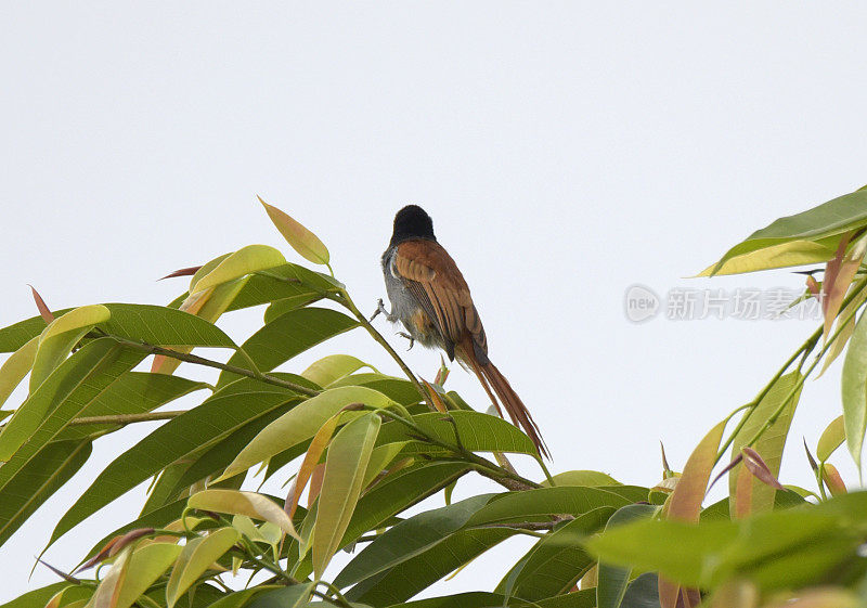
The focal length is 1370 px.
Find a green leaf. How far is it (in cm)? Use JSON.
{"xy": [176, 443], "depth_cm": 93.0}
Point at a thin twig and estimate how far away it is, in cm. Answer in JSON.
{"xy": [215, 364], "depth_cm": 92.4}
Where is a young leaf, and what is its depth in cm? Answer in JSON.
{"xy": [302, 424], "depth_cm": 80.9}
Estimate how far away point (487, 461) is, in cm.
91.1
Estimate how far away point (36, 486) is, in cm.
94.5
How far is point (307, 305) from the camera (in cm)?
101.1
